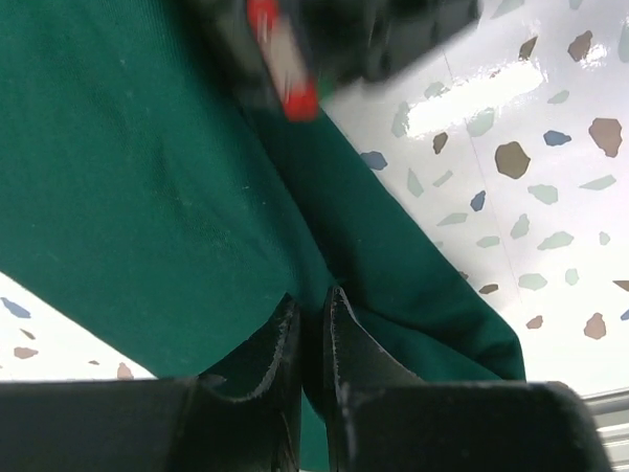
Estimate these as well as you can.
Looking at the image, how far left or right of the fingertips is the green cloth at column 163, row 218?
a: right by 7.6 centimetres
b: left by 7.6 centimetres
b
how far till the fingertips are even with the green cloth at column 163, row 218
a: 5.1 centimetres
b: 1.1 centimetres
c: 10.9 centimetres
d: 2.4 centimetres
a
